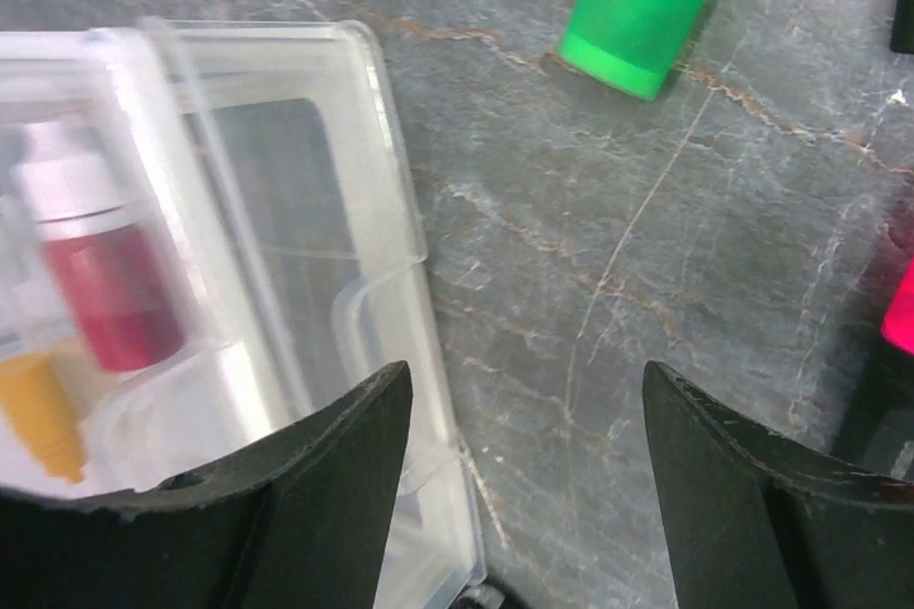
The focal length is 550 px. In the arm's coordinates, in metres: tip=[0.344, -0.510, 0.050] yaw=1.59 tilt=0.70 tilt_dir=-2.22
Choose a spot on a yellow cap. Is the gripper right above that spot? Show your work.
Yellow cap: at (22, 379)
Spot straight below the gripper: (584, 325)
Offset right in the image ≈ -0.199 m
Offset up in the image ≈ -0.040 m
Image right, in the arm's axes = (cos(yaw), sin(yaw)) = (cos(1.59), sin(1.59)) = (-0.019, 1.000)
Image up, in the arm's axes = (-sin(yaw), cos(yaw)) = (-1.000, -0.019)
Move = offset right × image right + offset up × image up = -0.199 × (-0.019, 1.000) + (-0.040) × (-1.000, -0.019) = (0.044, -0.198) m
Goal = tip + move = (0.344, -0.510) + (0.044, -0.198) = (0.388, -0.708) m
Length of the move = √(0.044² + (-0.198)²) = 0.203 m
Lined up (within 0.02 m)? 0.203 ≥ 0.02, so no
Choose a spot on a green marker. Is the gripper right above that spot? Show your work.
Green marker: at (625, 37)
Spot straight below the gripper: (584, 325)
Offset right in the image ≈ 0.015 m
Offset up in the image ≈ 0.083 m
Image right, in the arm's axes = (cos(yaw), sin(yaw)) = (cos(1.59), sin(1.59)) = (-0.019, 1.000)
Image up, in the arm's axes = (-sin(yaw), cos(yaw)) = (-1.000, -0.019)
Move = offset right × image right + offset up × image up = 0.015 × (-0.019, 1.000) + 0.083 × (-1.000, -0.019) = (-0.083, 0.013) m
Goal = tip + move = (0.344, -0.510) + (-0.083, 0.013) = (0.261, -0.497) m
Length of the move = √((-0.083)² + 0.013²) = 0.084 m
Lined up (within 0.02 m)? 0.084 ≥ 0.02, so no
